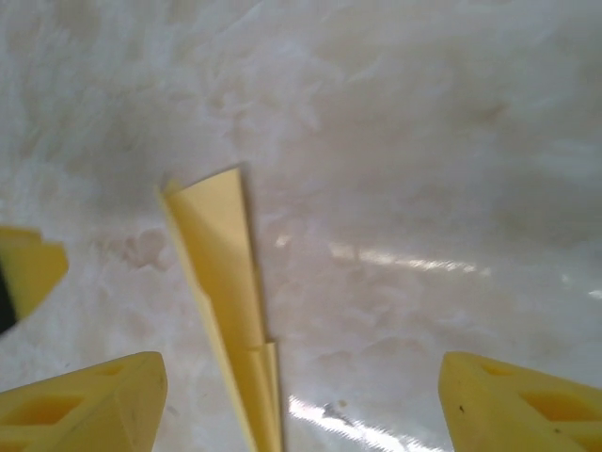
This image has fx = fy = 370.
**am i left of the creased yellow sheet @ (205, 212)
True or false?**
false

